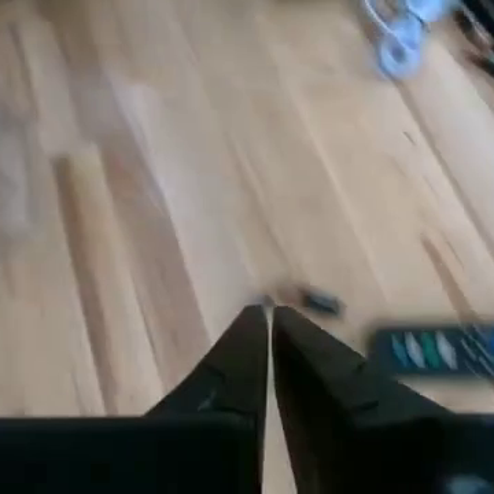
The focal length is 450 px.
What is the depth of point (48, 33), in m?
0.442
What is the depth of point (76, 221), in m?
0.374
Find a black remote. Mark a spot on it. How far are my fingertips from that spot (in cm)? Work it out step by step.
Where the fingertips would meet: at (273, 324), depth ≈ 10.9 cm
Black remote: at (489, 350), depth ≈ 29.7 cm
Ahead = object depth - fingertip depth = 29.7 - 10.9 = 18.8 cm
Right of the fingertips ≈ 16.3 cm
Down from the fingertips ≈ 5.0 cm
Straight-line distance = √(ahead² + right² + down²) = √(18.8² + 16.3² + 5.0²) = 25.4 cm
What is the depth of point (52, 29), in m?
0.444
